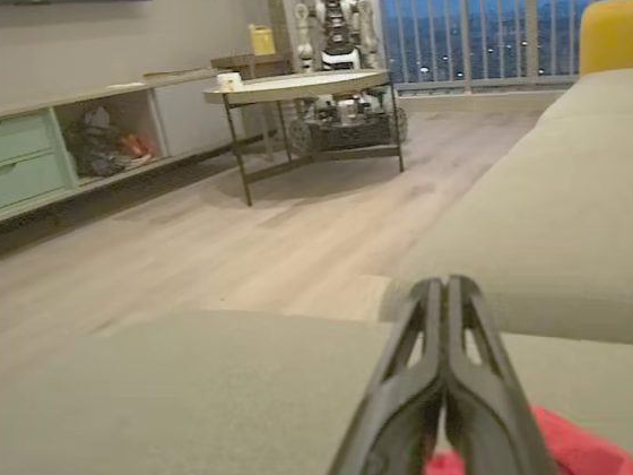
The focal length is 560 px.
(1) Estimate how far the spot at 355,371 lies from the spot at 531,368 in the physical scene. Answer in centimeters. Roughly is fine. Digits only.
Solution: 14
(2) Say the depth of the spot at 355,371. Answer in centimeters. Roughly is fine. Digits only.
Solution: 47
(3) Depth of the spot at 137,435 from the viewer, in centimeters? Roughly is fine. Digits only.
Solution: 46
(4) What is the depth value of the spot at 204,179, in centimeters? Roughly is fine. Digits only.
Solution: 288
(5) Relative to the camera, is the spot at 306,411 farther off than the spot at 535,29? Return a boolean.
Solution: False
(6) distance from camera to the spot at 531,368, in centimeters? Roughly is fine. Digits only.
Solution: 42
(7) Camera-to-spot at 141,308 range, in centimeters? Roughly is fine. Digits only.
Solution: 159
(8) From the spot at 535,29, how far is the spot at 204,179, in centimeters? Roughly is fine. Digits only.
Solution: 207
